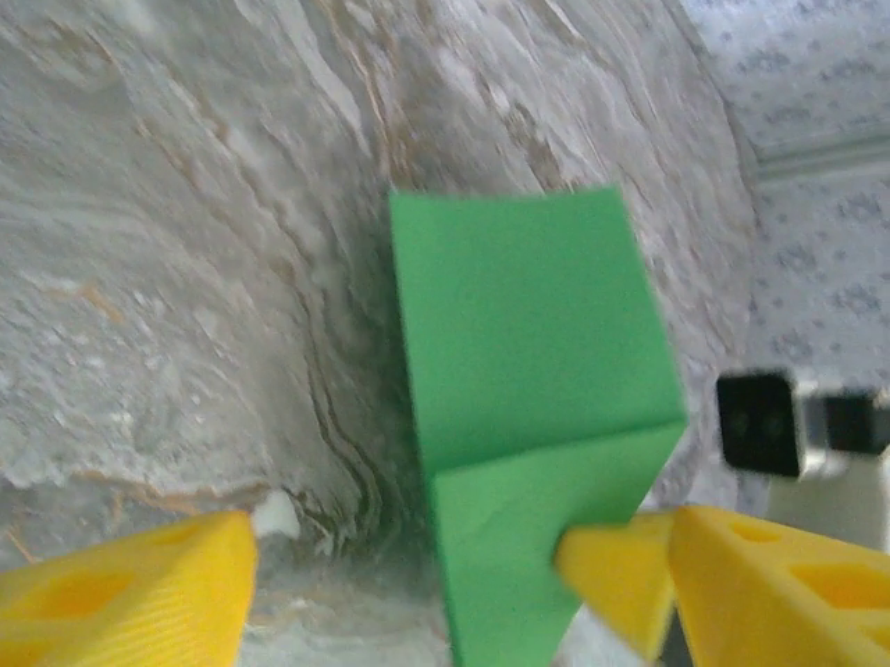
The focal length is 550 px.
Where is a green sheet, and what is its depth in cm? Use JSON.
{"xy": [545, 388], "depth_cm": 18.8}
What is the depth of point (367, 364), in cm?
23.1
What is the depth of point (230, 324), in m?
0.187
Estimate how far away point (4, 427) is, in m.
0.142
